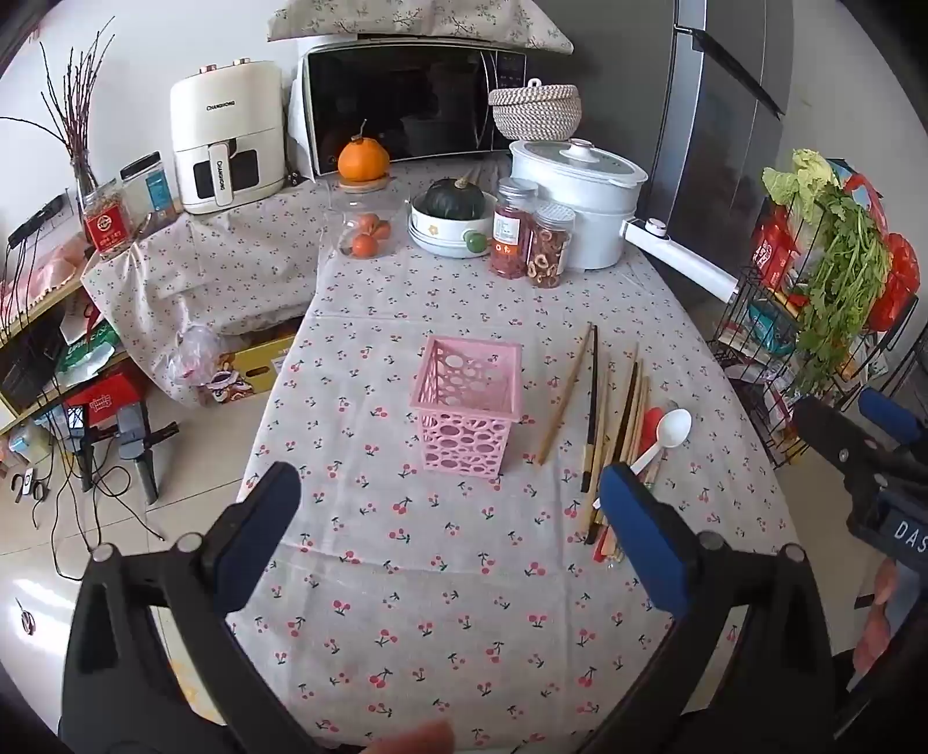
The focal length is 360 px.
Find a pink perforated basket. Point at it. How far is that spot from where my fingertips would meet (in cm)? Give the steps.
Where the fingertips would meet: at (447, 458), depth ~ 13.1 cm
Pink perforated basket: at (468, 383), depth ~ 32.0 cm
Ahead = object depth - fingertip depth = 32.0 - 13.1 = 18.9 cm
Right of the fingertips ~ 1.9 cm
Down from the fingertips ~ -1.8 cm
Distance = sqrt(ahead**2 + right**2 + down**2) = sqrt(18.9**2 + 1.9**2 + (-1.8)**2) = 19.1 cm
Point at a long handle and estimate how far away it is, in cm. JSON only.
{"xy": [688, 263], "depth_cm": 42.2}
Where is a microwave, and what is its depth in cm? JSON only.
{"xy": [420, 95], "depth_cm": 52.6}
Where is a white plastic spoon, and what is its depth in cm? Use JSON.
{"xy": [674, 425], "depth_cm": 32.2}
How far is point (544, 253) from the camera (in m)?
0.480
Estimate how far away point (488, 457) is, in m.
0.283
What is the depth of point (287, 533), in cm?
26.2
